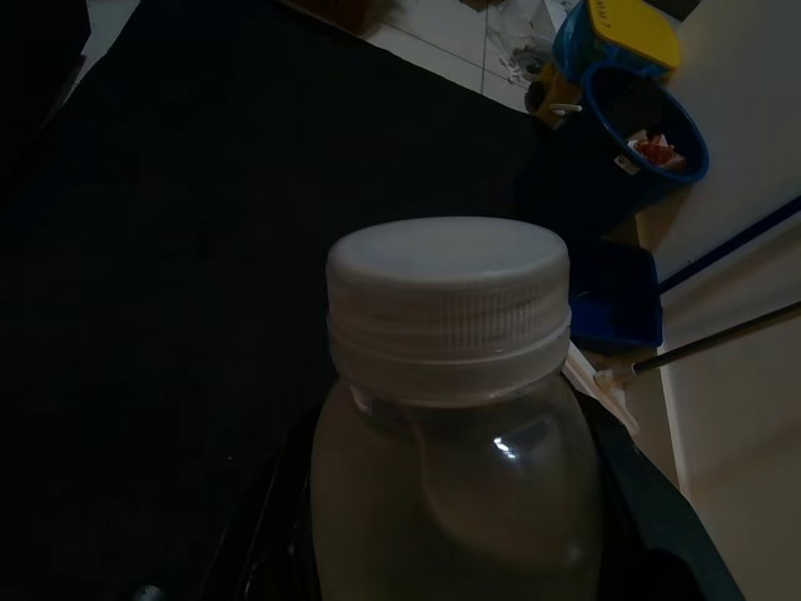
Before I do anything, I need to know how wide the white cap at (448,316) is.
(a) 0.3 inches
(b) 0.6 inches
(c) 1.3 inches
c
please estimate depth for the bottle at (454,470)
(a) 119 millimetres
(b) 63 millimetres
b
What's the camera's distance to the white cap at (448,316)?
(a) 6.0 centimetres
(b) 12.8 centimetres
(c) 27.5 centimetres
a
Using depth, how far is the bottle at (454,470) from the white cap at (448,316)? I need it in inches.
0.8 inches.
